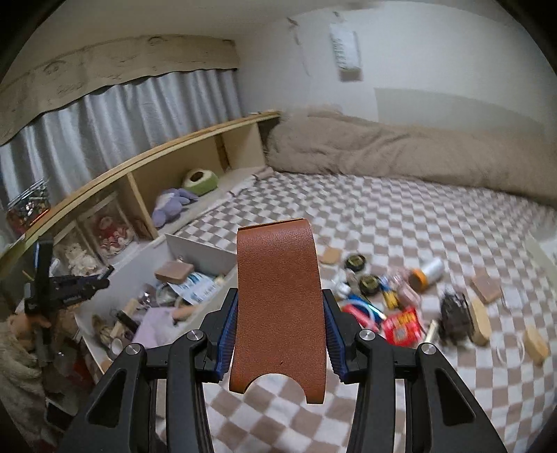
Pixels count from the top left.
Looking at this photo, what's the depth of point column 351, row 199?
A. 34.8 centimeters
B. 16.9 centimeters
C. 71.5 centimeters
C. 71.5 centimeters
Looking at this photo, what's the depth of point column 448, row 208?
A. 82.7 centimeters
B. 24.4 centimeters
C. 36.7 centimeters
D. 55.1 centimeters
D. 55.1 centimeters
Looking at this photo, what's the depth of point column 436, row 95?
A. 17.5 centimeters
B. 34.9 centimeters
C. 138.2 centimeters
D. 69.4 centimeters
D. 69.4 centimeters
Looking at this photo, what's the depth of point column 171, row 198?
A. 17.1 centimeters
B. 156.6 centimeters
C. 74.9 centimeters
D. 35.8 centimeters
C. 74.9 centimeters
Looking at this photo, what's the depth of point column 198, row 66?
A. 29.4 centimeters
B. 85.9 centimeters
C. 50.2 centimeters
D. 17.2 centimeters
B. 85.9 centimeters
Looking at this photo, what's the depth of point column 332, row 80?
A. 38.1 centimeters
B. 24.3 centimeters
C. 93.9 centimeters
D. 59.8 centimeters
C. 93.9 centimeters
